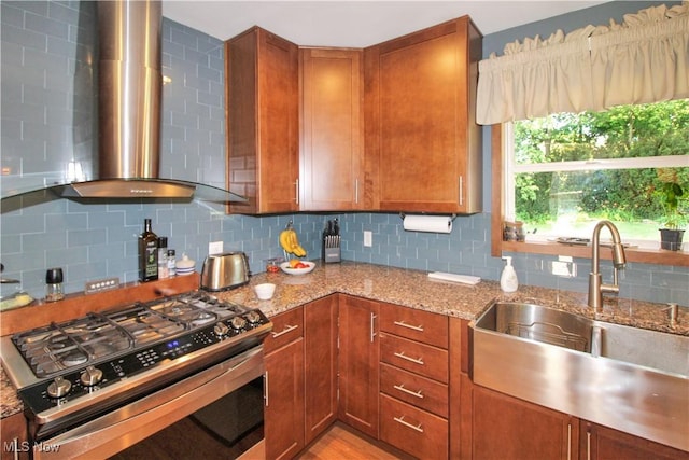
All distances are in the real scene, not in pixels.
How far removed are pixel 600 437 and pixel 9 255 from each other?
244 centimetres

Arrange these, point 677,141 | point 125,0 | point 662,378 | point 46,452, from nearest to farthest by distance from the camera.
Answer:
point 46,452, point 662,378, point 125,0, point 677,141

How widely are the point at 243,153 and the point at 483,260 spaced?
1.65 metres

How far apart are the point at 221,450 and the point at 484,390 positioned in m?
1.16

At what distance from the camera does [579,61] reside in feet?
5.89

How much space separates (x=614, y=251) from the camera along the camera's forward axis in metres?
1.53

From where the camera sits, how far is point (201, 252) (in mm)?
2115

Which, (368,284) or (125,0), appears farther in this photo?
(368,284)

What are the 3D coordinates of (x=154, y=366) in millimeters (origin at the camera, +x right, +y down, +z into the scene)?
(-631, 454, 1142)

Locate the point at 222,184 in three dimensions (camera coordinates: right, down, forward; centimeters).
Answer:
(-78, -29, 219)

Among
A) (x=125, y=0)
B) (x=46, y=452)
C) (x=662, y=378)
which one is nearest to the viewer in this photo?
(x=46, y=452)

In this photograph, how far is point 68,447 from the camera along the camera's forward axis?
0.97m

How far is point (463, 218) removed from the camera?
2.28m

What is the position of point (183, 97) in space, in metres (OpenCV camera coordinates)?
(-0.92, -0.76, 1.97)

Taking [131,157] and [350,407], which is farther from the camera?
[350,407]

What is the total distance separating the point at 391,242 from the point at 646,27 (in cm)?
180

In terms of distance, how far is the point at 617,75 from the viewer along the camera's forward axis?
169 cm

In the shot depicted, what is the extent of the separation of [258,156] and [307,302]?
2.93 ft

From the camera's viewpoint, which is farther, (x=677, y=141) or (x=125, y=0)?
(x=677, y=141)

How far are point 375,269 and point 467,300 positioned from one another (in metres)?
0.82

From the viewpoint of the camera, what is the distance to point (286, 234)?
2.56 m

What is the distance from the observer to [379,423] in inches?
76.1

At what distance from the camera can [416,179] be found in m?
2.12
